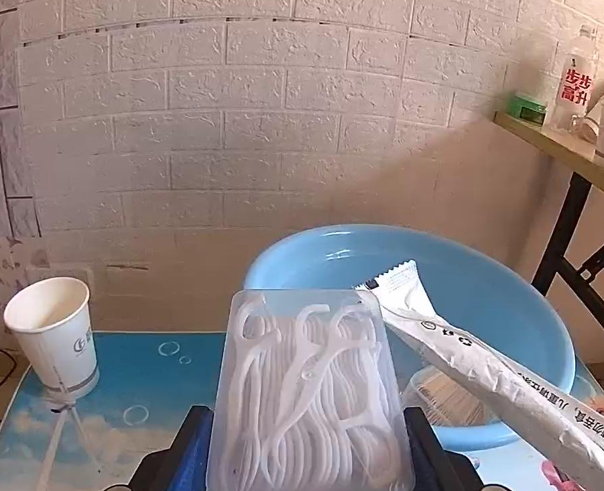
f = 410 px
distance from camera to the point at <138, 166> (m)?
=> 0.715 meters
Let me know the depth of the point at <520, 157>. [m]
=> 0.747 meters
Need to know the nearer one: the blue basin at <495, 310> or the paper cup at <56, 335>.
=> The paper cup
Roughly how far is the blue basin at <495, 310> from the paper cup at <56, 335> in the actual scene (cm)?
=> 37.1 centimeters
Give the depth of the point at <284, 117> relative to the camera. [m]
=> 0.697 meters
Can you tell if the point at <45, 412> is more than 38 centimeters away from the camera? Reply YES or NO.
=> NO
